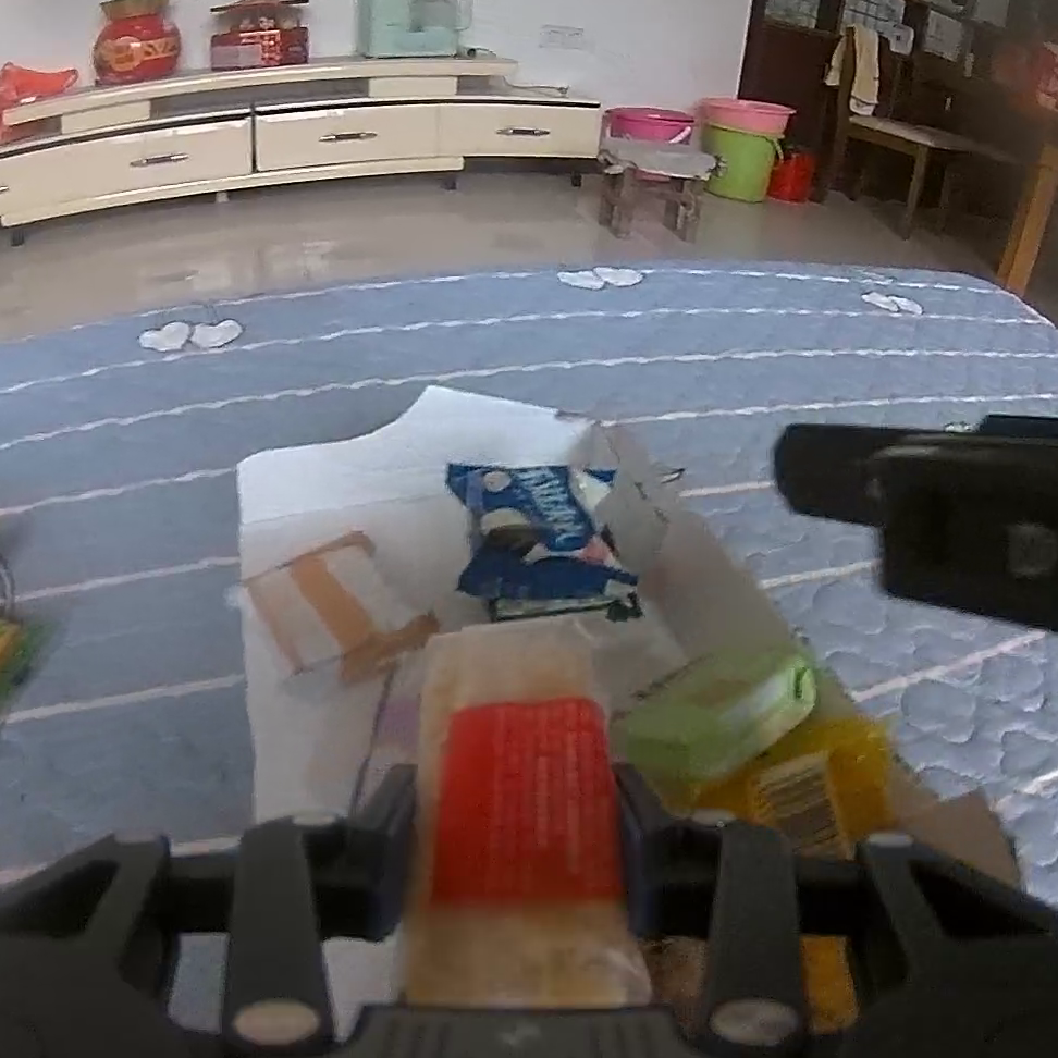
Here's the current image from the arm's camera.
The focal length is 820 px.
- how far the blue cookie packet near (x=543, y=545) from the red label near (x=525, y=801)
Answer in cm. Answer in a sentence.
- The 3D distance between the blue cookie packet near (x=543, y=545) and the red label near (x=525, y=801) comes to 15.2 cm.
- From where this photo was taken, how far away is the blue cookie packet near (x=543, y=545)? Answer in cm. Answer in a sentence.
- From the lens, the blue cookie packet near (x=543, y=545) is about 26.2 cm away.
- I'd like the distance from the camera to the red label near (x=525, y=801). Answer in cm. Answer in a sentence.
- Seen from the camera, the red label near (x=525, y=801) lies at a depth of 11.8 cm.
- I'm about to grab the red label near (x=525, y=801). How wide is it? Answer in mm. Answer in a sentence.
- The breadth of the red label near (x=525, y=801) is about 26 mm.
